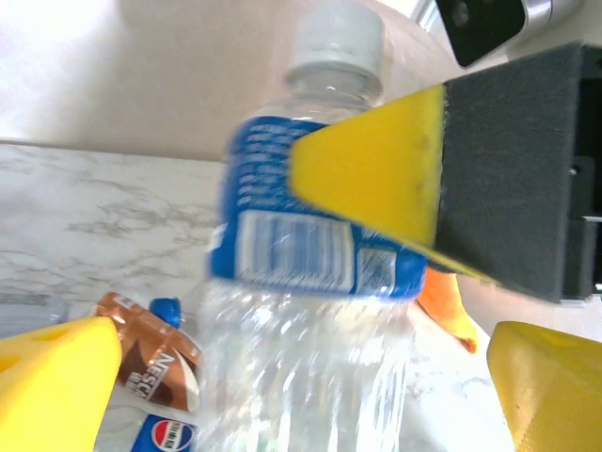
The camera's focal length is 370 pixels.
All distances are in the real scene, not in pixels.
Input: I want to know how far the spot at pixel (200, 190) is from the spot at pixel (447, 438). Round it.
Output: ~46cm
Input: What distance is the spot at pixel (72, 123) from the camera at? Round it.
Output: ~51cm
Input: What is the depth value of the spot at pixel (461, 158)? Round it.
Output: ~8cm
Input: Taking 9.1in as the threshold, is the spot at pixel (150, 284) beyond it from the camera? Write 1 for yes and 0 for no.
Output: 1
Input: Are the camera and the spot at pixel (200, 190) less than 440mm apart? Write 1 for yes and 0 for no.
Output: 0
